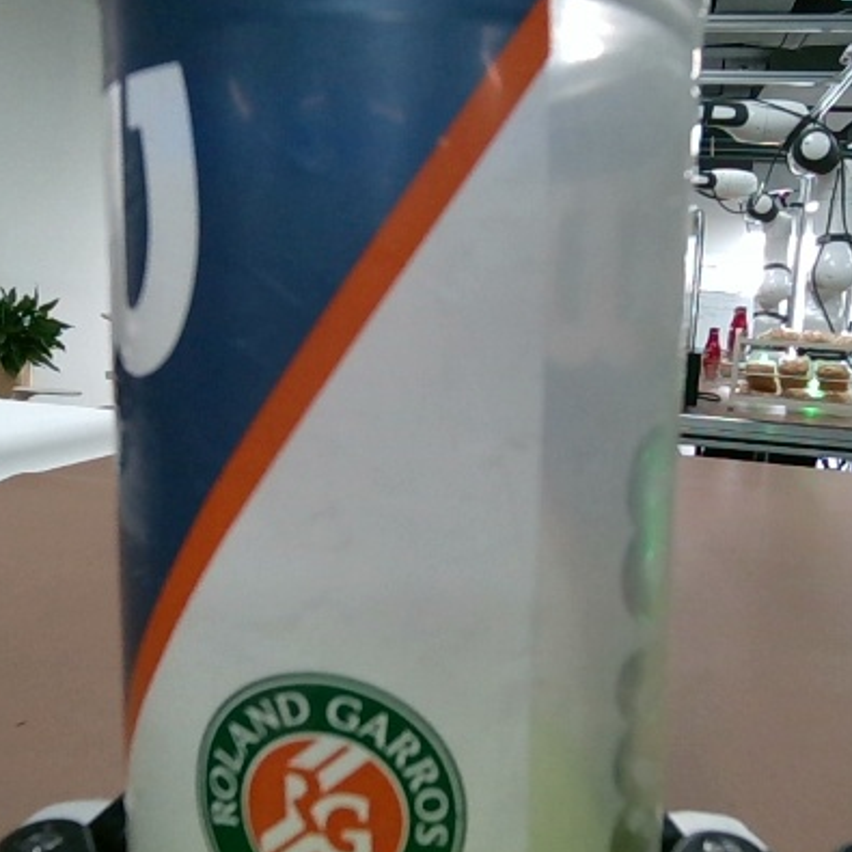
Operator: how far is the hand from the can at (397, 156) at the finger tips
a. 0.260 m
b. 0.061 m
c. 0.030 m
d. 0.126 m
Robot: d.
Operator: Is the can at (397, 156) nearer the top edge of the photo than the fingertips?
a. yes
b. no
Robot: a.
